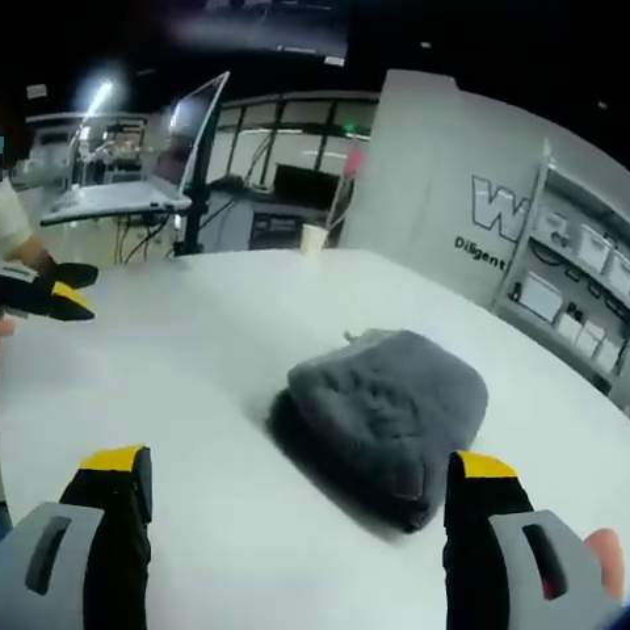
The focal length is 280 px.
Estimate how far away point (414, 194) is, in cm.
224.4
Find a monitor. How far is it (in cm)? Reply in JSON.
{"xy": [189, 118], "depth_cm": 39.2}
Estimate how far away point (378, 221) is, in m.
2.523
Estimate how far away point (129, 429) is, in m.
0.190
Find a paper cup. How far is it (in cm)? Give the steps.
Location: (315, 235)
Opposite edges: (312, 257), (315, 225)
Size in pixels = sqrt((315 - 312)**2 + (257 - 225)**2) = 32 px
Real size ~ 8.9 cm
Depth = focal length * real size / size in pixels = 280 * 8.9 / 32 = 77.9 cm
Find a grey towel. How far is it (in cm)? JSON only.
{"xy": [387, 403], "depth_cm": 20.7}
